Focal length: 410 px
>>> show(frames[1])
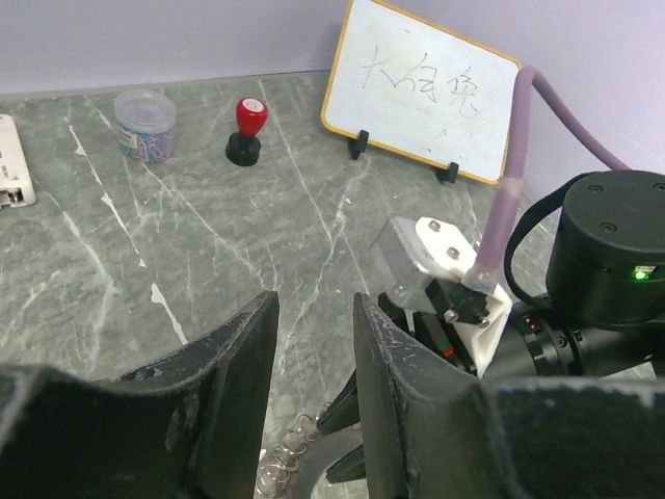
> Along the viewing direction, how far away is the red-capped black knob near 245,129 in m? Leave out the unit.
0.462
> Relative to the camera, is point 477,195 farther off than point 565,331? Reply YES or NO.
YES
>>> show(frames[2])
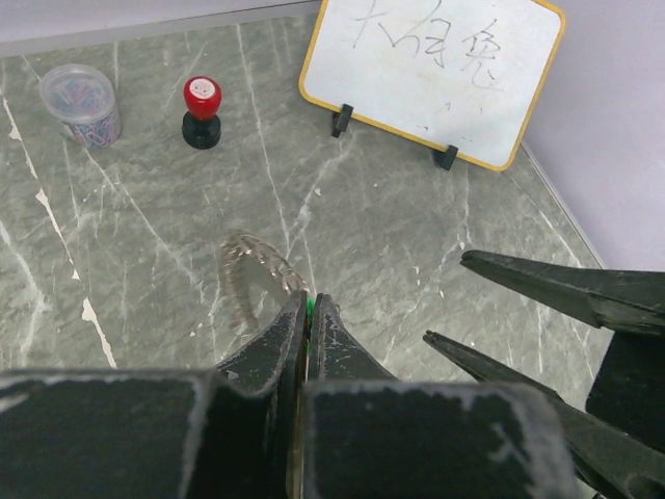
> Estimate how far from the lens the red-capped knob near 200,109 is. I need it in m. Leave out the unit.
0.393
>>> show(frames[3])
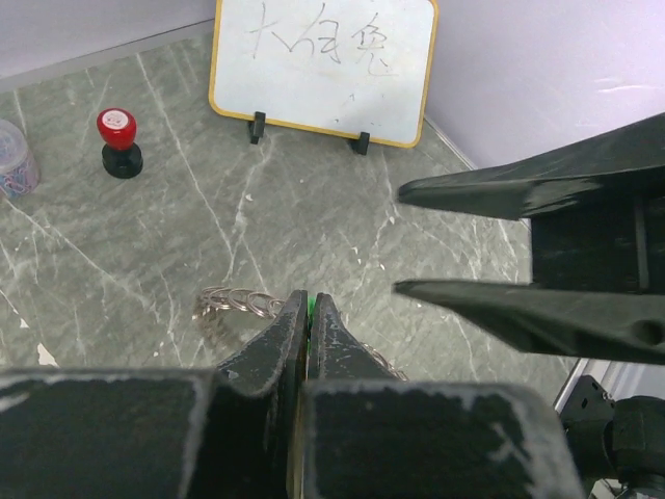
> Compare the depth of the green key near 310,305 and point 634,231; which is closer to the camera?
green key near 310,305
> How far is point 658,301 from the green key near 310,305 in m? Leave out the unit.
0.109
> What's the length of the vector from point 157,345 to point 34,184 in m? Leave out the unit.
0.211
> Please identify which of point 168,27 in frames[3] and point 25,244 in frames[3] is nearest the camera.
point 25,244 in frames[3]
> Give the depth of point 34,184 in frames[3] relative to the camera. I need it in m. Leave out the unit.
0.414
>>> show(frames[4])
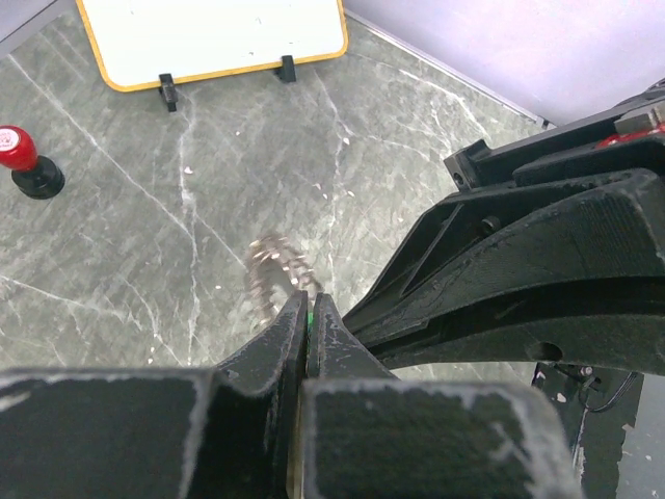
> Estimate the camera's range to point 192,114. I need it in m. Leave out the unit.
0.485
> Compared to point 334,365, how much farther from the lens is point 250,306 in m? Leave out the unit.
0.335
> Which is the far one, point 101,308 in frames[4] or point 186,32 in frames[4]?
point 186,32 in frames[4]
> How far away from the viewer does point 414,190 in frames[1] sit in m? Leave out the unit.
0.589
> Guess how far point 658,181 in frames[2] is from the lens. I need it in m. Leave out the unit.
0.529
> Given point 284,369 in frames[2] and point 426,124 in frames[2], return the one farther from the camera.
point 426,124 in frames[2]
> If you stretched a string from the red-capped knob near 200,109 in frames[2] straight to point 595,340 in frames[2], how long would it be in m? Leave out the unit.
0.555
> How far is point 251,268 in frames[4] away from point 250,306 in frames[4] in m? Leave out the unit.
0.041
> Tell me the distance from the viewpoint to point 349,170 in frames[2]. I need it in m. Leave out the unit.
0.499
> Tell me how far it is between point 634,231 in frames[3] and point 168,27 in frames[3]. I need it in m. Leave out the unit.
0.630
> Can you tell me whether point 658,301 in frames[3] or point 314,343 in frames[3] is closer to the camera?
point 314,343 in frames[3]
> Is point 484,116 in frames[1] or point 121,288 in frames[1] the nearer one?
point 121,288 in frames[1]
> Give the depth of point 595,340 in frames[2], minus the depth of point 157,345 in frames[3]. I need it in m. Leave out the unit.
0.133
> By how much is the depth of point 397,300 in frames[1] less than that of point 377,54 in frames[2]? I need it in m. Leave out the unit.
0.305
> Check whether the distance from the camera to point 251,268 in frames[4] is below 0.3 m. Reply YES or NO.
NO
